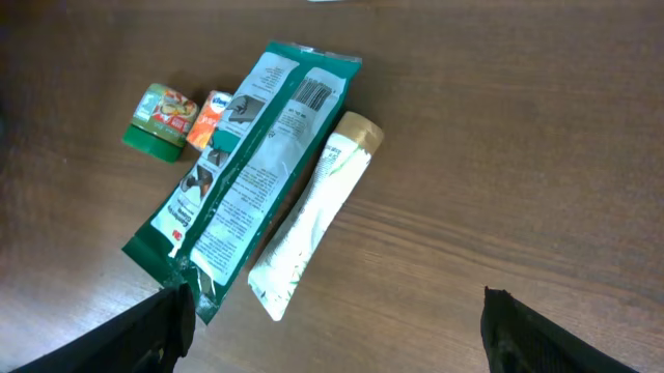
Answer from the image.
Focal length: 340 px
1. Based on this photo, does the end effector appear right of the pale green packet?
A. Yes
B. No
A
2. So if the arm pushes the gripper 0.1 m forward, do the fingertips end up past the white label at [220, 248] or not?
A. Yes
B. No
B
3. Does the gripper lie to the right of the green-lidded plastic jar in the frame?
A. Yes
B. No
A
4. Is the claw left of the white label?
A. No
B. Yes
A
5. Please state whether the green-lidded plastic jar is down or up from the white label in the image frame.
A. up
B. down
A
